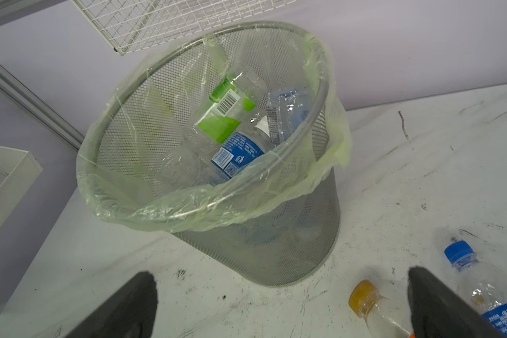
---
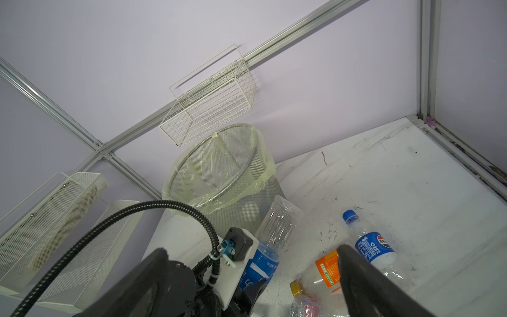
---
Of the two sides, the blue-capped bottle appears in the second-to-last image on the right.
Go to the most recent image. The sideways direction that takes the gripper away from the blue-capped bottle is left.
